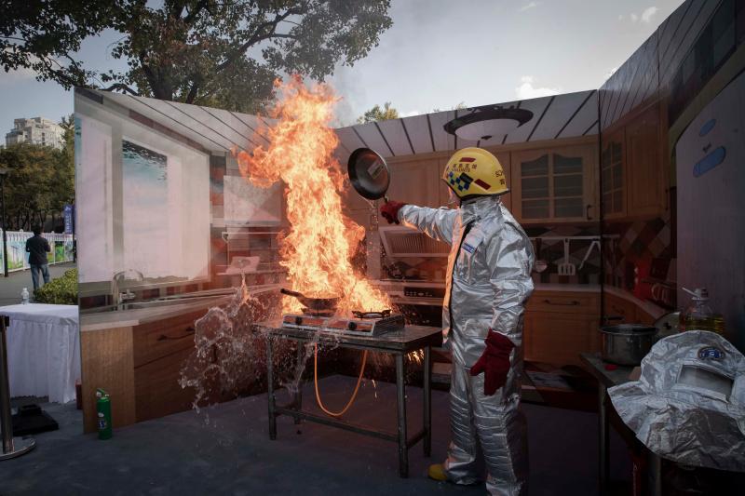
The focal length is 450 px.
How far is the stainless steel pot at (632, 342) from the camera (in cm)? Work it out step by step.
Edge pixels: (602, 340), (655, 340)
Real span ≈ 30.6 cm
Span in the image = 655 - 602 = 53 px
Distance = focal length · real span / span in the image = 450 · 30.6 / 53 = 259.8 cm
